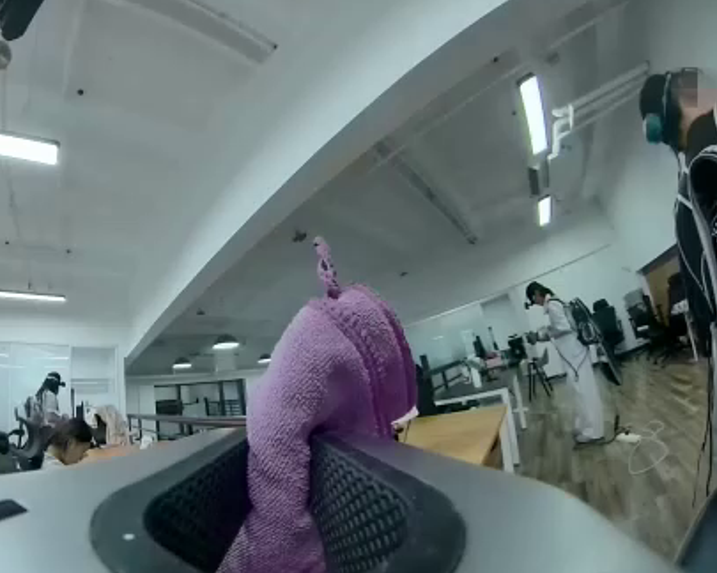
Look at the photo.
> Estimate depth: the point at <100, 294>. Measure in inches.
152.3 inches
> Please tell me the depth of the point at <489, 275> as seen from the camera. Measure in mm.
6381 millimeters
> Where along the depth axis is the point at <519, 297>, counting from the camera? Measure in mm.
6019 millimeters
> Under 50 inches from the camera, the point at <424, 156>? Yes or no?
No
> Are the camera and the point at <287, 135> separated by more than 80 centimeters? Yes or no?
Yes
